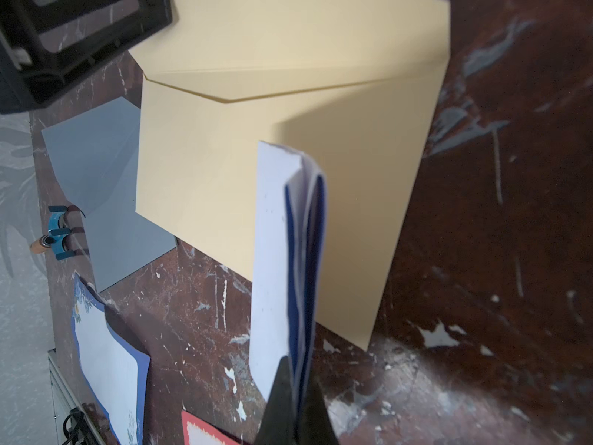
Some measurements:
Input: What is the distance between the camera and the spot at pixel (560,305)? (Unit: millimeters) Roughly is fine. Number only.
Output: 76
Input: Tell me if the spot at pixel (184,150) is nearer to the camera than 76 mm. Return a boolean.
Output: false
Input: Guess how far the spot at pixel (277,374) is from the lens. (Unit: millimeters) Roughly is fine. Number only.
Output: 82
